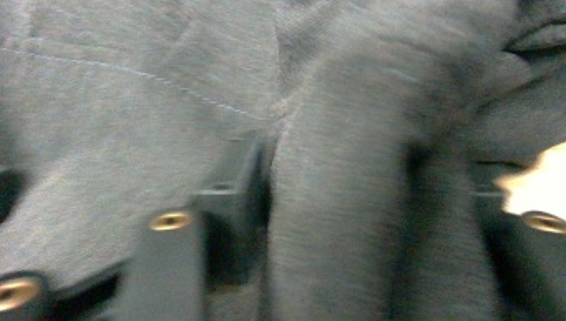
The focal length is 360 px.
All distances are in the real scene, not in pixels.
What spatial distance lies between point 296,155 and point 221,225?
0.021m

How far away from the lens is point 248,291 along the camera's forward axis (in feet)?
0.259

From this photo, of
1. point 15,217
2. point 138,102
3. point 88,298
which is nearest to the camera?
point 88,298

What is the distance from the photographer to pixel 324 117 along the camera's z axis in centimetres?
7.2

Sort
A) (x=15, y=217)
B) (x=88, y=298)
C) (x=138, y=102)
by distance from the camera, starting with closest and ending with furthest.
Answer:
(x=88, y=298)
(x=15, y=217)
(x=138, y=102)

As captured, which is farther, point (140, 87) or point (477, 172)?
point (140, 87)

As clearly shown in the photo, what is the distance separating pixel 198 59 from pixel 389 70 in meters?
0.090

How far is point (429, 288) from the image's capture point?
6.8cm

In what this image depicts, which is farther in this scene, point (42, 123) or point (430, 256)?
point (42, 123)

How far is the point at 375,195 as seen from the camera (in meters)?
0.066

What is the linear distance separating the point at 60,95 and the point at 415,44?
130mm

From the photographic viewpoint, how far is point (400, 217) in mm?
68

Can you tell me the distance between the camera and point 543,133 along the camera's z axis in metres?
0.089

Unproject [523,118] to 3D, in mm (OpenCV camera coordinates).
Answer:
(61, -10, 87)

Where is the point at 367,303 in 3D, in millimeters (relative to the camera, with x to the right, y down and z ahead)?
(15, 25, 64)

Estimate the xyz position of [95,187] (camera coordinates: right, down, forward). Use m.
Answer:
(-0.057, 0.008, 0.113)

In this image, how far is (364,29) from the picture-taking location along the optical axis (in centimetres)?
6.9

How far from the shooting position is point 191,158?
0.117m

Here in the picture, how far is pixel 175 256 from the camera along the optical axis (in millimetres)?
62

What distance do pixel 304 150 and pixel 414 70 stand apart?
26mm

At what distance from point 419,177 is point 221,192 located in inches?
1.64

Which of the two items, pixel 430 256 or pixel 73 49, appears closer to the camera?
pixel 430 256

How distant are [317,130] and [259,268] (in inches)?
1.28
